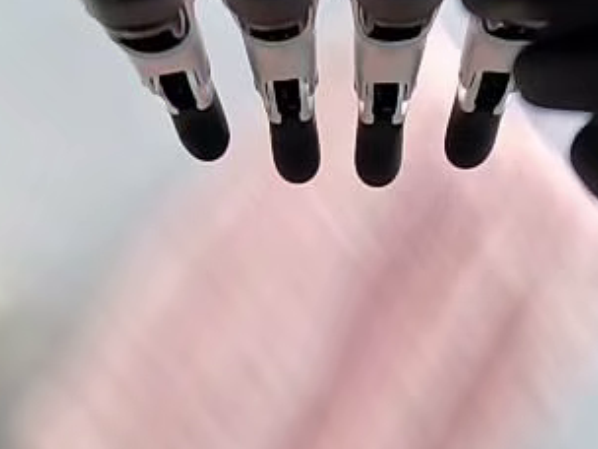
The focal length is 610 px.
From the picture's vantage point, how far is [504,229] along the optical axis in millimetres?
355

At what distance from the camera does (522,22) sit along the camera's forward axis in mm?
67

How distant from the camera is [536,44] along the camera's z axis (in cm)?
6.7

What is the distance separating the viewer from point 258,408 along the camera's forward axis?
1.199 feet

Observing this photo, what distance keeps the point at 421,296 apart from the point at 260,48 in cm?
24.4

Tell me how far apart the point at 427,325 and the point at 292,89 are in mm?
236

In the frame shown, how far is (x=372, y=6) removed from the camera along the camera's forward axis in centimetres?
11.9

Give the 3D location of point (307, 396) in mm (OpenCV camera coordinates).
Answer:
(5, 105, 368)

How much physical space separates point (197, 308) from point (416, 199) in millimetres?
139

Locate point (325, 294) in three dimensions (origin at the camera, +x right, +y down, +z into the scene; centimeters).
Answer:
(1.6, 4.1, 35.5)

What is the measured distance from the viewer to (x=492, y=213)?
353 mm

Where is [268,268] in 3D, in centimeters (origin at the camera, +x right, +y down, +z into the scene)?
(-1.7, 2.6, 35.1)

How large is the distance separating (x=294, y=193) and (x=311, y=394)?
123 millimetres

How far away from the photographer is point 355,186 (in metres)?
0.345

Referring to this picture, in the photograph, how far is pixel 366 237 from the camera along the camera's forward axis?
35.1 centimetres

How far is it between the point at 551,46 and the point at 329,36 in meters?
0.336

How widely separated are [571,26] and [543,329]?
34.4 centimetres

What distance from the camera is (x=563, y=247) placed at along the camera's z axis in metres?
0.360
